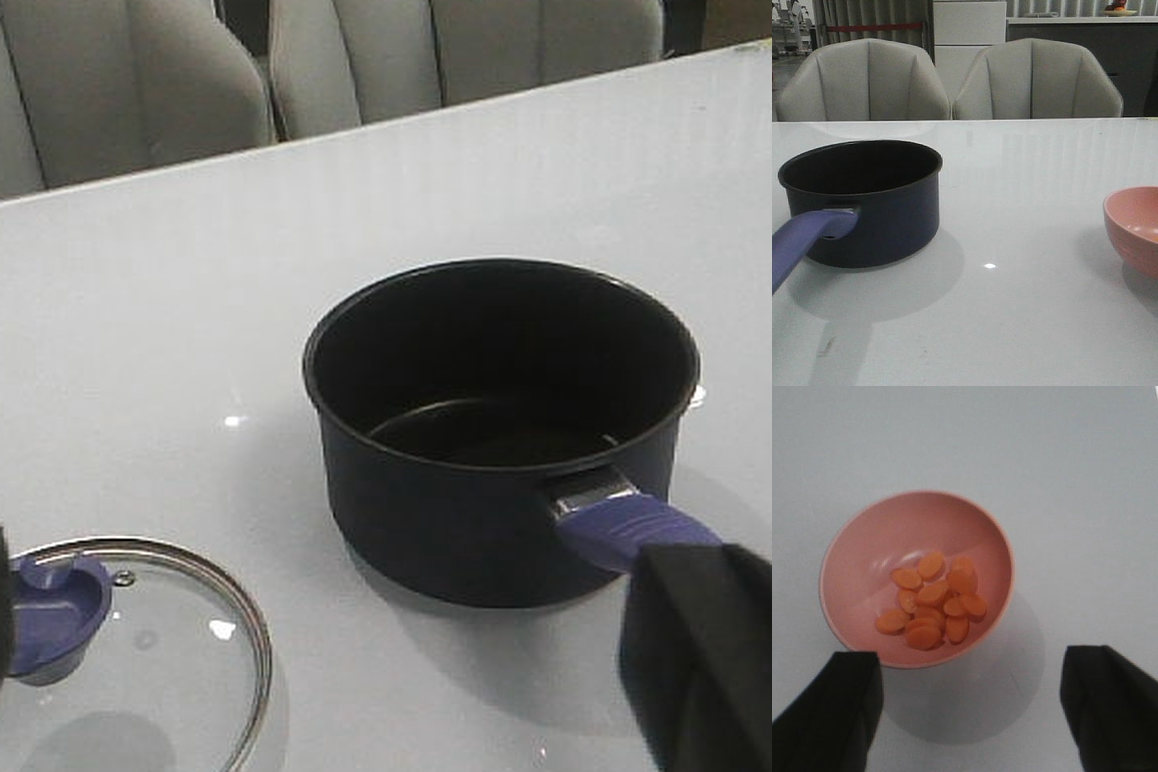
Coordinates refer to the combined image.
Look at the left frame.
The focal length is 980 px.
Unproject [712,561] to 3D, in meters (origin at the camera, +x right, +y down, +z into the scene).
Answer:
(0.032, 0.017, 0.100)

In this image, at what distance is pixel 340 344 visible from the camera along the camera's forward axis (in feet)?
1.559

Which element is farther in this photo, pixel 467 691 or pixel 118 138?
pixel 118 138

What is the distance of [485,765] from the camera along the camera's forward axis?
1.209 ft

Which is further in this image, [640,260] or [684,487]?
[640,260]

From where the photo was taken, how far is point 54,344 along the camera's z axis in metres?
0.633

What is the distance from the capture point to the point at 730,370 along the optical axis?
56.5 cm

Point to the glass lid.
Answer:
[114,705]

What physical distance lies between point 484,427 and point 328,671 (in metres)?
0.171

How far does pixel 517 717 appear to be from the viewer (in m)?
0.385

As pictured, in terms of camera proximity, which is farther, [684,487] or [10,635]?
[684,487]

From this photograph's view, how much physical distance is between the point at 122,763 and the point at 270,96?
2.730 feet

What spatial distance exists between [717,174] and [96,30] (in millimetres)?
672

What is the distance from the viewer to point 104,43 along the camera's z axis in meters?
1.057

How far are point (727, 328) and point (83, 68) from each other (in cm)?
77.7

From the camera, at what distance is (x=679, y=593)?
0.095 metres

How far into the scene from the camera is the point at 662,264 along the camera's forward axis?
0.671 metres

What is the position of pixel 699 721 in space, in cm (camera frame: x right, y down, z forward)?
(2.7, 2.9, 8.8)
